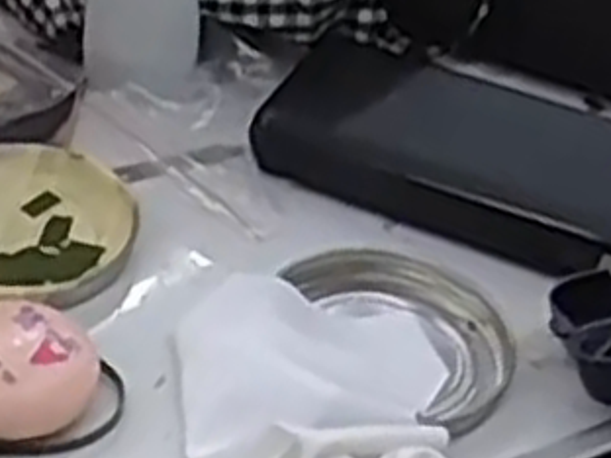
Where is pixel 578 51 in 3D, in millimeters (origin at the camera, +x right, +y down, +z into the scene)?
(106, -70, 570)

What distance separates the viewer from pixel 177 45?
53.5 centimetres

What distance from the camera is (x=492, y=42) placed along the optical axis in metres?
0.574

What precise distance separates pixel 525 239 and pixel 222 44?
155mm

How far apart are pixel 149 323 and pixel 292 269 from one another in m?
0.059

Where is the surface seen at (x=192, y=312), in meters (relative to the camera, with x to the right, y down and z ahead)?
(-0.036, 0.026, 0.437)

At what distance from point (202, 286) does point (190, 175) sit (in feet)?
0.206

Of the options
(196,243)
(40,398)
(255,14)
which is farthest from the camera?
(255,14)

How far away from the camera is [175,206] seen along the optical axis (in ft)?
1.585

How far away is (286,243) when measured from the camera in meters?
0.482

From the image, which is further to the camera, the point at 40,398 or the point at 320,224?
the point at 320,224

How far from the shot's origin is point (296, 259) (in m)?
0.476

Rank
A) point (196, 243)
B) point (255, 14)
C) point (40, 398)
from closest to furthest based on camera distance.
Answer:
1. point (40, 398)
2. point (196, 243)
3. point (255, 14)

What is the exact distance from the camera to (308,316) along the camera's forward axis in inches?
17.54

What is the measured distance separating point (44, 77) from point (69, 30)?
3.0cm

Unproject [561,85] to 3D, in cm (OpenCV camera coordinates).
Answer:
(10.1, -5.7, 57.6)

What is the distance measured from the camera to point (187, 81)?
1.767 feet

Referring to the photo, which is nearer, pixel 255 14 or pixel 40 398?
pixel 40 398

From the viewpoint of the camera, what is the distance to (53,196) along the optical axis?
1.591 feet

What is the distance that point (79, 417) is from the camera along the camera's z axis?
0.396 metres

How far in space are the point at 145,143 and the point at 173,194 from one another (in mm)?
34

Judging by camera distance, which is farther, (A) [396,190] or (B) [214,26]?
(B) [214,26]

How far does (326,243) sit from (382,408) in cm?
8.7
